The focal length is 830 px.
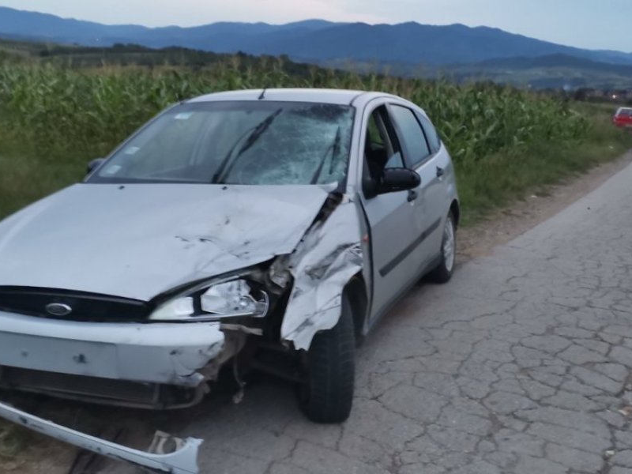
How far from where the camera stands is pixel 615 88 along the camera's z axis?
7380 cm

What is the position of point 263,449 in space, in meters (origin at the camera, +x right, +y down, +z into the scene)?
(-0.25, 1.00, 3.95)

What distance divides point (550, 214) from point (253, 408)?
7.83 metres

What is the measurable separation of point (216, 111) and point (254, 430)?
227cm

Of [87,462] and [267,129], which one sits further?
[267,129]

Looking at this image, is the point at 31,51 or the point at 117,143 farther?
the point at 31,51

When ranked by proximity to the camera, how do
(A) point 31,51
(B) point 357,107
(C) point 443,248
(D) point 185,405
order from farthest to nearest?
(A) point 31,51 → (C) point 443,248 → (B) point 357,107 → (D) point 185,405

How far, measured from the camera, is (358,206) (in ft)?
15.2

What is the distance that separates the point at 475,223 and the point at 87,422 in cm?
687

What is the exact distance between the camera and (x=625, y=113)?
3916cm

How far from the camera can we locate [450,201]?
7068 millimetres

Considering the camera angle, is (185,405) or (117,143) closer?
(185,405)

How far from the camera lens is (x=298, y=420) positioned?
4240 mm

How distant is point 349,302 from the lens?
14.2ft

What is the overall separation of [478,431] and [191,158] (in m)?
2.36

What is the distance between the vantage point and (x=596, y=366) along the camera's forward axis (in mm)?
5090

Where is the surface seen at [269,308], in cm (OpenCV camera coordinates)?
(-21, 32, 376)

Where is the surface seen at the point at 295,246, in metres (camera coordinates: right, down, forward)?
(-0.10, 0.05, 3.93)

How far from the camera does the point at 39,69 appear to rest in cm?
1523

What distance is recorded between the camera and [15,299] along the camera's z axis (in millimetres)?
3664

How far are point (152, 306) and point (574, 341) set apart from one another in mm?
3191

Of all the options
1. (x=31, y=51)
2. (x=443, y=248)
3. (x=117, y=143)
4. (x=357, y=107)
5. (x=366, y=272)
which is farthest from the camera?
(x=31, y=51)

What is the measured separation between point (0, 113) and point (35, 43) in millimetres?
12928
